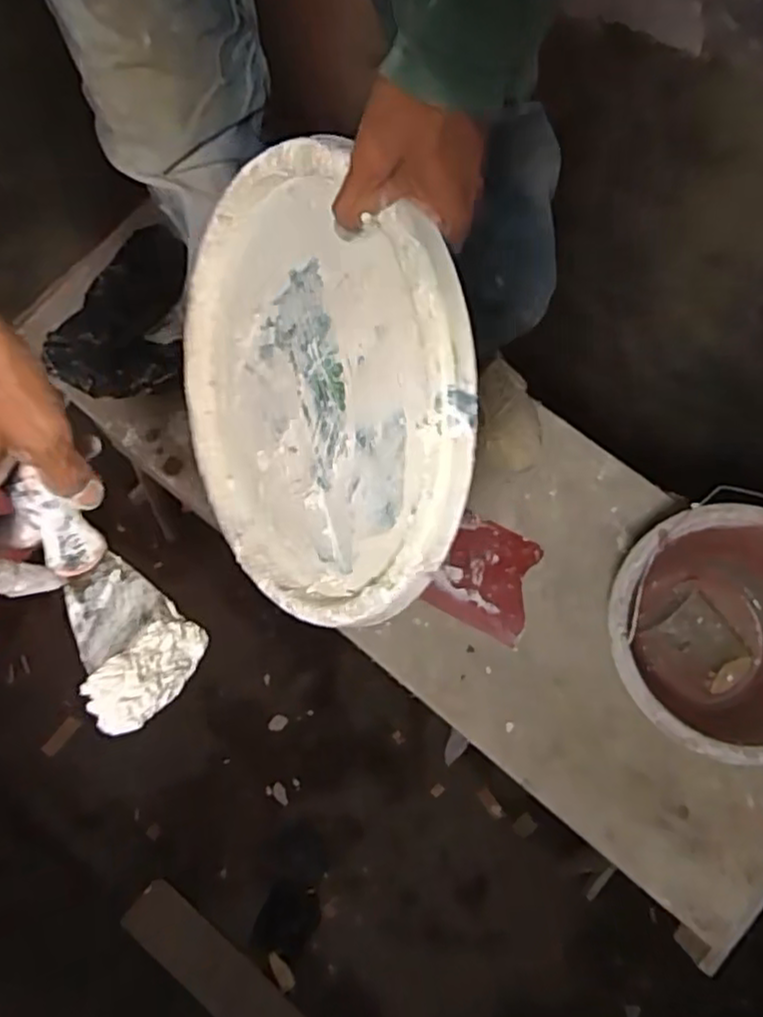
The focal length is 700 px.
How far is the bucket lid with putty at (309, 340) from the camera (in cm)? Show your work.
Opposite edges: (331, 137), (331, 628)
Actual span ≈ 31.8 cm
Apparent span = 628 − 137 = 491 px
Depth = focal length × actual span ÷ apparent span = 700 × 31.8 ÷ 491 = 45.3 cm
